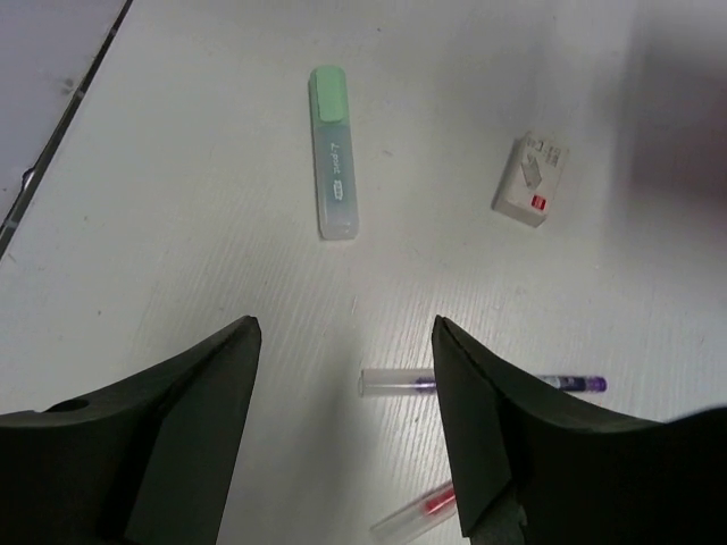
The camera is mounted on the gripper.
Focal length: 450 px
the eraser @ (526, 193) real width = 3.2 cm
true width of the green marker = 2.3 cm
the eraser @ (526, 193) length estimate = 5.8 cm
